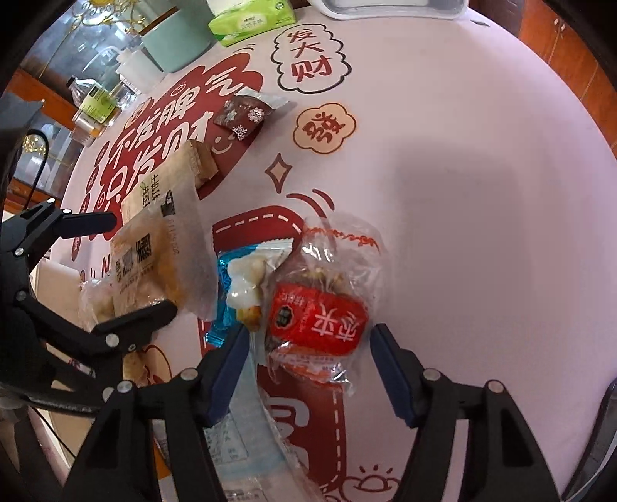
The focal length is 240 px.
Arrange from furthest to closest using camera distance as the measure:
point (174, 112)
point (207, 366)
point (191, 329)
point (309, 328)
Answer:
point (174, 112) → point (191, 329) → point (309, 328) → point (207, 366)

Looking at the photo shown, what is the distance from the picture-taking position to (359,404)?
0.382 ft

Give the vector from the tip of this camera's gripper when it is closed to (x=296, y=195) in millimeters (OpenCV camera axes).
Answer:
(-10, -83, 23)

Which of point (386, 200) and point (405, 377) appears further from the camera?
point (386, 200)

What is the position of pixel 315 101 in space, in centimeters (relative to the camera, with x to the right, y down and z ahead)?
(0.5, -14.1, 16.7)

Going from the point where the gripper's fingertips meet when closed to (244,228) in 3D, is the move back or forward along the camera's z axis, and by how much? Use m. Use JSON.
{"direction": "forward", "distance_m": 0.029}

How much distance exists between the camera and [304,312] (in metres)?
0.10

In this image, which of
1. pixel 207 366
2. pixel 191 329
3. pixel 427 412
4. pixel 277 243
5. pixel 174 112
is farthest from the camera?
pixel 174 112

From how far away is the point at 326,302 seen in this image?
0.11m

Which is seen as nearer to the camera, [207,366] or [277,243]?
[207,366]

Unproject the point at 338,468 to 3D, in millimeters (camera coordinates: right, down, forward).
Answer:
(19, 130, 109)

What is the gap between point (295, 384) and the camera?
0.13 meters

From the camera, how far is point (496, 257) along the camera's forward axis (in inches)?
4.35

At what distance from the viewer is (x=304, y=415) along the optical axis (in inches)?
4.83

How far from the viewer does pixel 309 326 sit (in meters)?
0.10

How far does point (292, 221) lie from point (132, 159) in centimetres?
27.9

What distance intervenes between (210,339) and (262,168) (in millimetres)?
127

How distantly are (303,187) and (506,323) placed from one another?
0.16 m

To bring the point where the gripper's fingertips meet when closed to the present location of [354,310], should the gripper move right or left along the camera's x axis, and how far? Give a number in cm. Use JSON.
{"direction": "right", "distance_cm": 2.1}

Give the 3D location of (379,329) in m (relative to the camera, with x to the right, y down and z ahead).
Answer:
(0.033, 0.030, 0.105)

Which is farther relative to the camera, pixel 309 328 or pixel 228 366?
pixel 309 328

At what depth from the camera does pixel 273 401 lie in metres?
0.13

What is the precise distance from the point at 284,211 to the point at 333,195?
3.4 centimetres

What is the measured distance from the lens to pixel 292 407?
4.95 inches

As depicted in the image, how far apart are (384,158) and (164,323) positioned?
6.62 inches

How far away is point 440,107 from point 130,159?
0.38m

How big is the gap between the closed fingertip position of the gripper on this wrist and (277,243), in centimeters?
5.2
